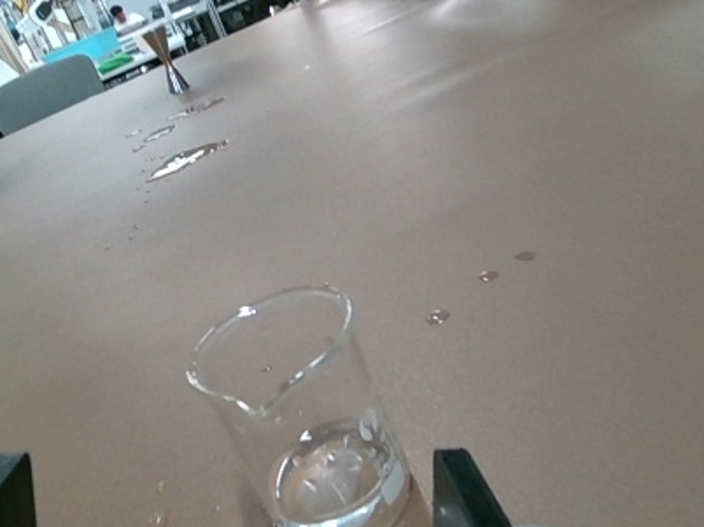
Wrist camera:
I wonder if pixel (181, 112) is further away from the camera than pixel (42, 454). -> yes
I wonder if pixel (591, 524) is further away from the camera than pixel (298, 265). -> no
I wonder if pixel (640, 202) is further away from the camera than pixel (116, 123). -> no
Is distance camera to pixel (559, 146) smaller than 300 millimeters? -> no
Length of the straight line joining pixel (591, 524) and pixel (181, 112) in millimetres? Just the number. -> 885
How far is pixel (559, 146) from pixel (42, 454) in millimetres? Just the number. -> 305
